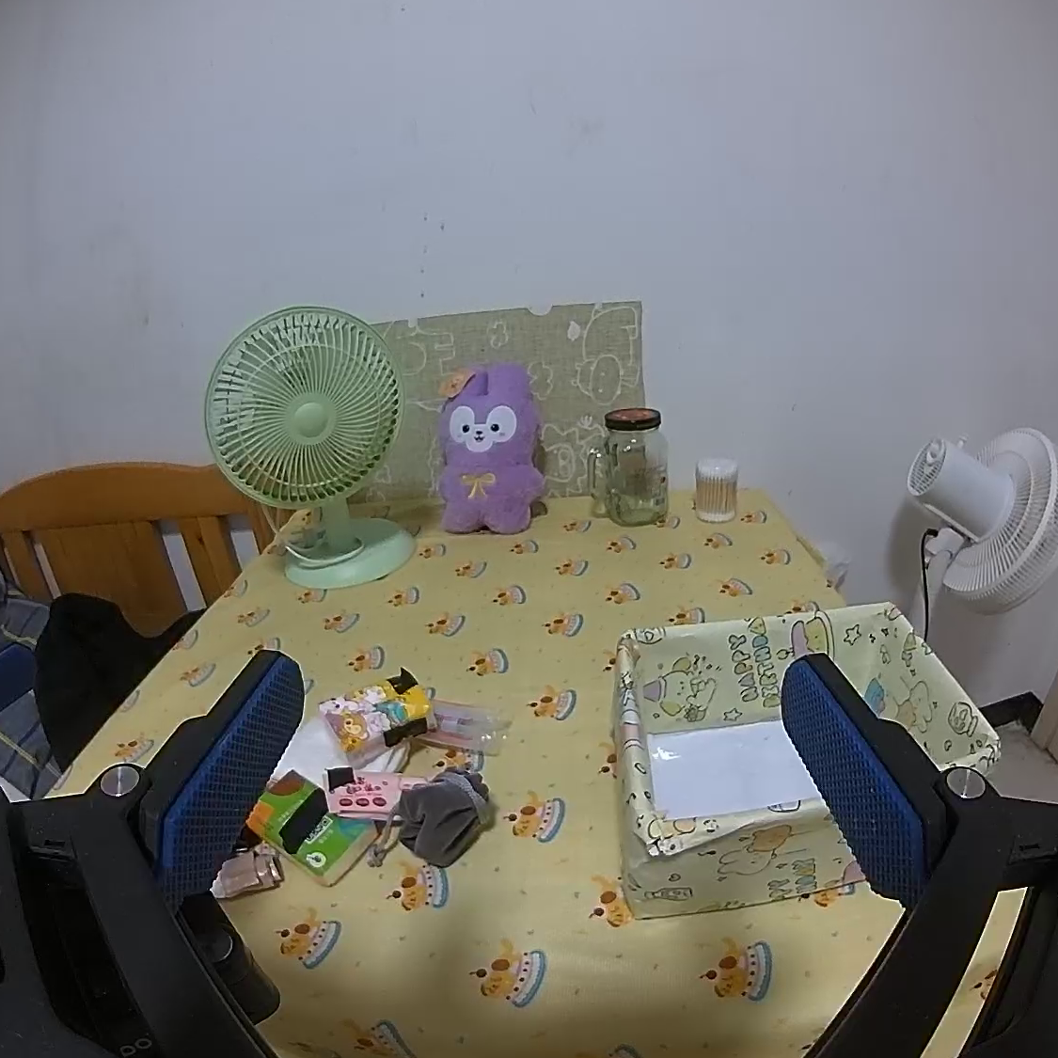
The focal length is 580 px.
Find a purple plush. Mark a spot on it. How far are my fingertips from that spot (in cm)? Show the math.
Where the fingertips would meet: at (546, 652), depth ≈ 12.9 cm
Purple plush: at (490, 424), depth ≈ 74.3 cm
Forward = object depth - fingertip depth = 74.3 - 12.9 = 61.4 cm
Right of the fingertips ≈ -6.7 cm
Down from the fingertips ≈ -12.4 cm
Distance = √(forward² + right² + down²) = √(61.4² + (-6.7)² + (-12.4)²) = 63.0 cm
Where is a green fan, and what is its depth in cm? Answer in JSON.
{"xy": [302, 394], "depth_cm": 53.6}
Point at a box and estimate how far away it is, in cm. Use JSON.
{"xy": [694, 691], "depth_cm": 35.8}
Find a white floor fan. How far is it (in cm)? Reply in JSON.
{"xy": [1002, 504], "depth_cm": 63.1}
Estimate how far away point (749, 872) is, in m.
0.223
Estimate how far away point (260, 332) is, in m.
0.505
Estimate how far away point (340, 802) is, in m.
0.306
